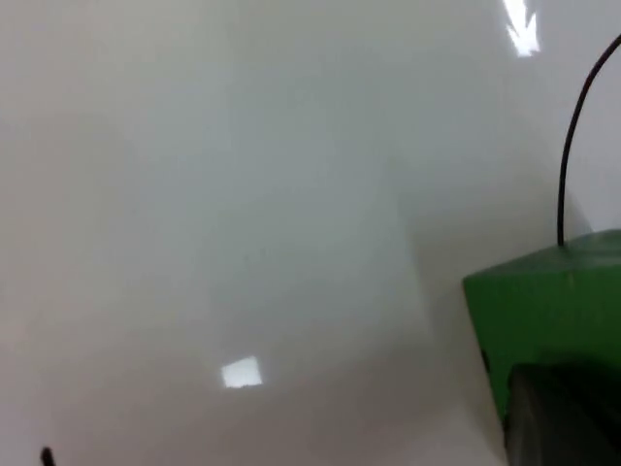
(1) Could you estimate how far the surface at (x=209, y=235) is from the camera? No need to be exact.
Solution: That's 12 cm.
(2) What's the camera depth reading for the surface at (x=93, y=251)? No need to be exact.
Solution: Approximately 11 cm.
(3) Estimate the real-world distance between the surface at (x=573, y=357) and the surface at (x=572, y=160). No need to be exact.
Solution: Around 8 cm, point to point.
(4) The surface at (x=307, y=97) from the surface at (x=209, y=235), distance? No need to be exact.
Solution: Somewhere around 4 cm.
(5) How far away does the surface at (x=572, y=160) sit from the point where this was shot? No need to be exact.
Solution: That's 17 cm.
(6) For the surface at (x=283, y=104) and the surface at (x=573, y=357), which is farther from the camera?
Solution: That's the surface at (x=283, y=104).
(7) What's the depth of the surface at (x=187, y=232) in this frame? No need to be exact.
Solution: I'd say 12 cm.
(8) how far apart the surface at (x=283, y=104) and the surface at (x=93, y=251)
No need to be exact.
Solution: Close to 5 cm.
